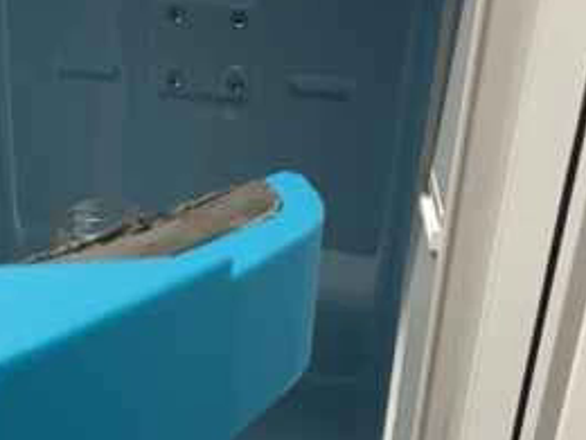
sensor-to-point at (524, 34) distance	26 cm
the point at (127, 125) depth value	49 cm
the point at (537, 62) camera depth	26 cm
the point at (73, 1) range from camera	47 cm
depth offset the point at (368, 66) relative to the point at (546, 339)	23 cm
dist the point at (127, 125) to the point at (368, 66)	12 cm
